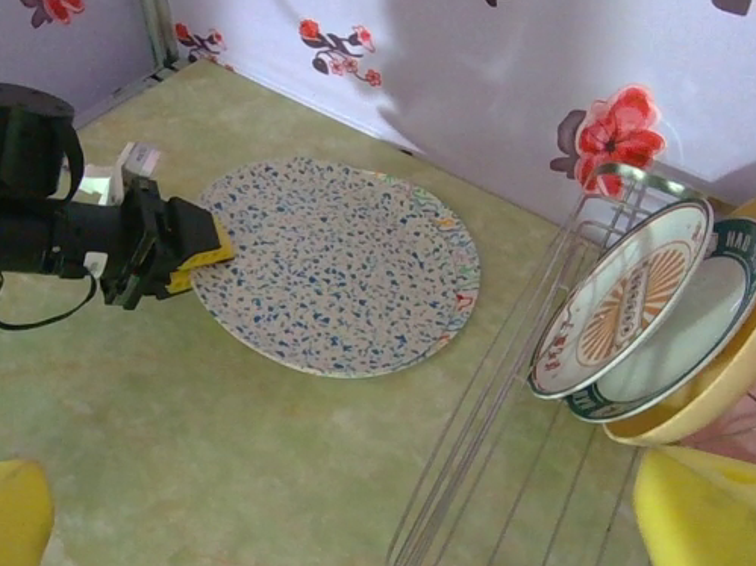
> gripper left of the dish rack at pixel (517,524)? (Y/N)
Y.
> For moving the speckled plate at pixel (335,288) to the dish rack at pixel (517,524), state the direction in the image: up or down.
Down.
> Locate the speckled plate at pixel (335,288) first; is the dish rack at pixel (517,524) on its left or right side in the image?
Right.
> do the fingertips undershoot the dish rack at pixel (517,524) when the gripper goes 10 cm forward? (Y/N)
Y.
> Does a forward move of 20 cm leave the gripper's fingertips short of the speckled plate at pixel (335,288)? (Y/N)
Y.
